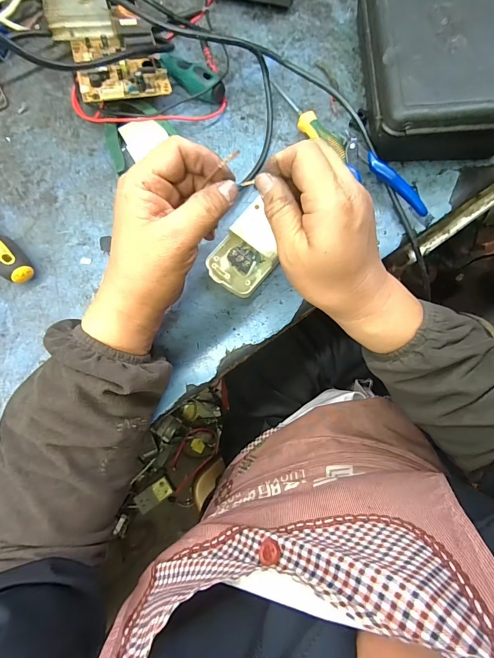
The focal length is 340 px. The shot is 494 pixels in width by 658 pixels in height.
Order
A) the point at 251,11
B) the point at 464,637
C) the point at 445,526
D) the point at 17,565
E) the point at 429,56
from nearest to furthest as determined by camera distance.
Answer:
the point at 464,637, the point at 445,526, the point at 17,565, the point at 429,56, the point at 251,11

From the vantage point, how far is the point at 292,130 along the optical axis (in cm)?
41.1

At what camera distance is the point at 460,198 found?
39.0 cm

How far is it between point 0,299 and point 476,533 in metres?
0.473

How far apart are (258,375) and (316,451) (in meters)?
0.146

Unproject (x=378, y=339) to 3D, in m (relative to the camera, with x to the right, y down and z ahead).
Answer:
(0.109, 0.008, 0.278)

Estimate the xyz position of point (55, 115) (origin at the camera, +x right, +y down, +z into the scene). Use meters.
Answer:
(-0.234, -0.263, 0.433)

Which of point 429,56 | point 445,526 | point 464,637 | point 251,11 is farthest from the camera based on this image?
point 251,11

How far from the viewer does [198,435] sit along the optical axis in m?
1.122

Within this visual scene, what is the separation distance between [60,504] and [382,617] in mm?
227

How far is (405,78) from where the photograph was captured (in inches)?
13.53

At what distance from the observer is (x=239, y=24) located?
1.478 feet

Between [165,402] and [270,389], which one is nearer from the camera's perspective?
[165,402]

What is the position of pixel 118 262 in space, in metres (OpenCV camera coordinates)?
(-0.092, -0.049, 0.254)

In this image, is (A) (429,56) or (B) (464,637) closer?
(B) (464,637)

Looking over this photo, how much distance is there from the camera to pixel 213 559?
0.822ft

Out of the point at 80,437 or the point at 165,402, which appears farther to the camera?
the point at 165,402

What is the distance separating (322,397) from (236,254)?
269 mm

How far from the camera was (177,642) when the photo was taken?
0.193m

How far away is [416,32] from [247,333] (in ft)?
1.219

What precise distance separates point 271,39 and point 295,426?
496 millimetres

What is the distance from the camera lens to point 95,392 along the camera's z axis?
257 mm

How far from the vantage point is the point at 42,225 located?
15.84 inches
